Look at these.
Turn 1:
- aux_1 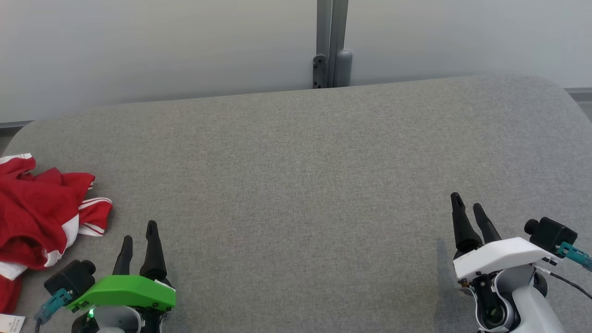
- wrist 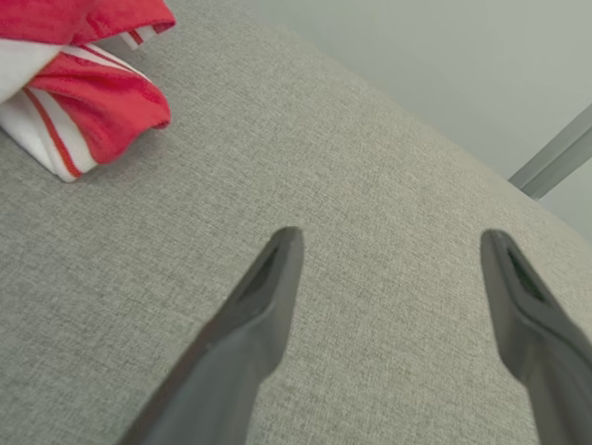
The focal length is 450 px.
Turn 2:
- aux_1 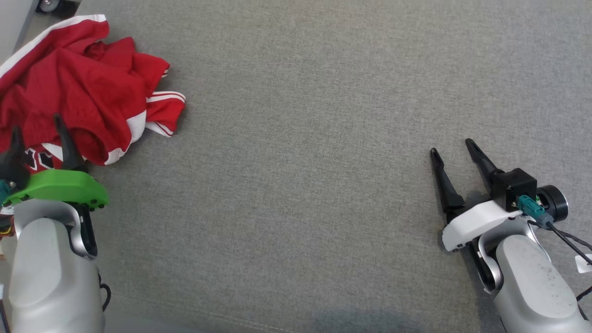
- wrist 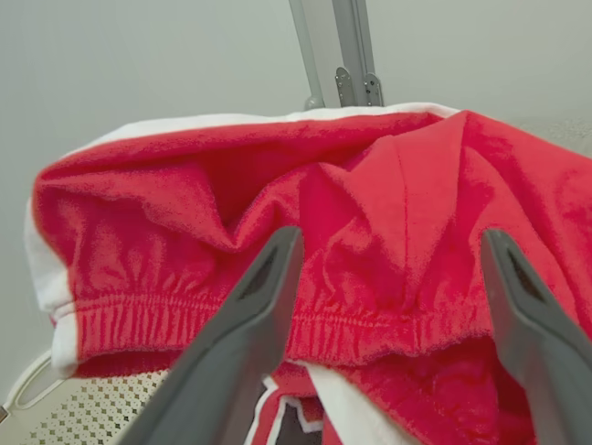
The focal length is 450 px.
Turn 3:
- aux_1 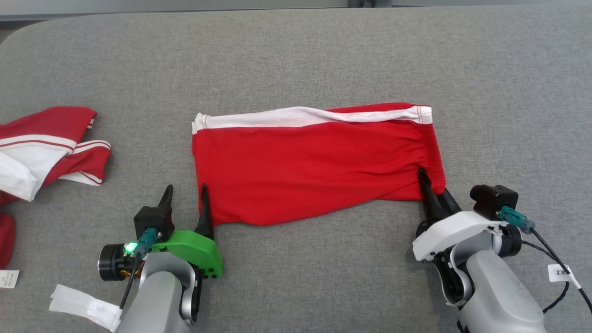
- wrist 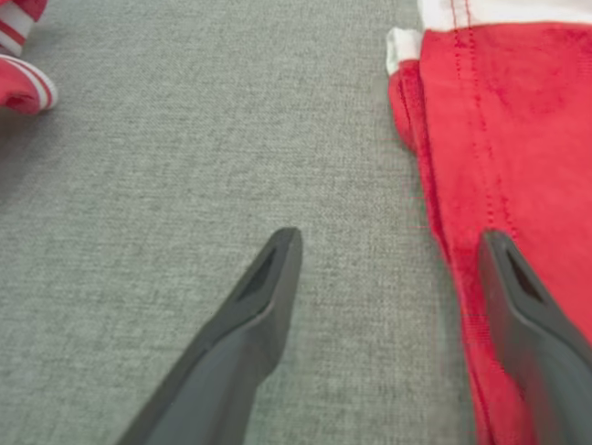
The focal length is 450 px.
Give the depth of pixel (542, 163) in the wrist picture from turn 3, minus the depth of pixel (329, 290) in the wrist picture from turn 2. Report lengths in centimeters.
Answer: -2.3 cm
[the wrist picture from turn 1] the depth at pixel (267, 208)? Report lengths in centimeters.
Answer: 22.9 cm
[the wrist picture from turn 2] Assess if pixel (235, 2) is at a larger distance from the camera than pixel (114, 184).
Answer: yes
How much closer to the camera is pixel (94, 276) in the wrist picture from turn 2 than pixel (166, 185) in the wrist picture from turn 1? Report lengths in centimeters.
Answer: 7.2 cm
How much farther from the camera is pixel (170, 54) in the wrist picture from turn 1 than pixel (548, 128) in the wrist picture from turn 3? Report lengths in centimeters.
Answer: 14.8 cm
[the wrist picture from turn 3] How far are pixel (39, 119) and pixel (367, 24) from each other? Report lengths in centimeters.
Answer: 12.6 cm
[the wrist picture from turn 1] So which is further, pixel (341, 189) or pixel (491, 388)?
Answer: pixel (341, 189)
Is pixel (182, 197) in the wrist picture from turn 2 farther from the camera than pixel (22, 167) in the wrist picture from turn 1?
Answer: no
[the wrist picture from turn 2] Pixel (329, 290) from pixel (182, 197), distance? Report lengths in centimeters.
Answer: 5.3 cm
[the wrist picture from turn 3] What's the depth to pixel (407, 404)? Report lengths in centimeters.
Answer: 9.4 cm
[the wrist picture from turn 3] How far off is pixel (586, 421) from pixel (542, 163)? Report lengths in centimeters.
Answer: 8.3 cm
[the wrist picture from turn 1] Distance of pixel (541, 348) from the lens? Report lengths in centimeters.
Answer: 6.9 cm
